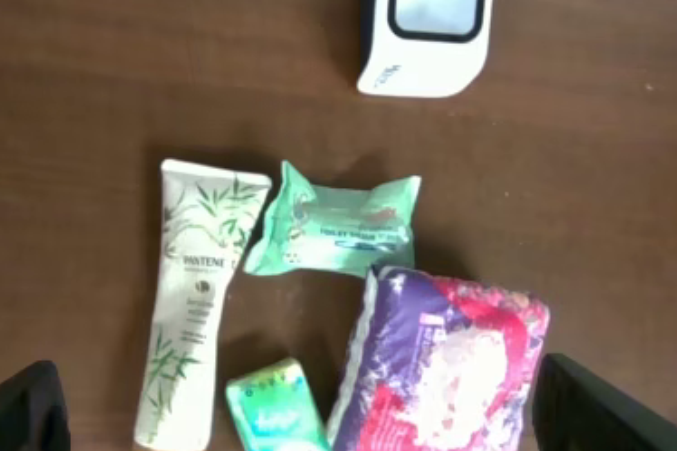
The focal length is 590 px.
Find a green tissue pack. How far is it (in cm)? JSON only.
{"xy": [335, 229], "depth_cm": 40.8}
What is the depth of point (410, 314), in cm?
38.0
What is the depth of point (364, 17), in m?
0.45
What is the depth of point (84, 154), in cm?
42.5
